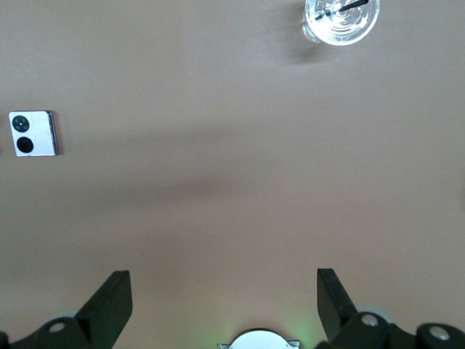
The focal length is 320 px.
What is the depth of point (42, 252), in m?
0.666
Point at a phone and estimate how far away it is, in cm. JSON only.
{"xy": [33, 133], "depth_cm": 58.9}
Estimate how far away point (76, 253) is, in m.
0.665
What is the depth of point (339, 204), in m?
0.632
